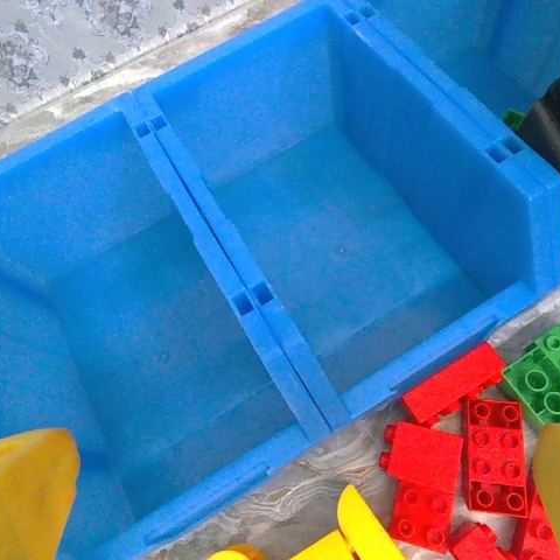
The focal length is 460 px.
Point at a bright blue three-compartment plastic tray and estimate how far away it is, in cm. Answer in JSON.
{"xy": [226, 263], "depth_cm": 23.2}
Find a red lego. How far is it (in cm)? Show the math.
Location: (475, 372)
Edges: (412, 414), (498, 357)
Size in pixels = sqrt((498 - 412)^2 + (414 - 357)^2) = 103 px
Actual size ≈ 6.4 cm
Distance = focal length * actual size / size in pixels = 460 * 6.4 / 103 = 28.6 cm
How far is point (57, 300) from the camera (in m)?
0.36
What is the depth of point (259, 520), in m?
0.28
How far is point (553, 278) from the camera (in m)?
0.26
